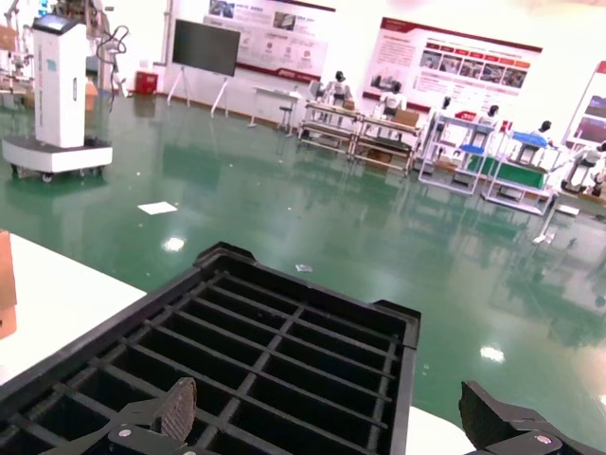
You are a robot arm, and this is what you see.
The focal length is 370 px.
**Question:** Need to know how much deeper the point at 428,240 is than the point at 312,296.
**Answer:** 9.7 ft.

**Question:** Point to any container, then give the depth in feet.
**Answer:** 285,342, 1.6 ft

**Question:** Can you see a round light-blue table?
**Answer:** No.

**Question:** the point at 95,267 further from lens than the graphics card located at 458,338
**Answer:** No graphics card in view.

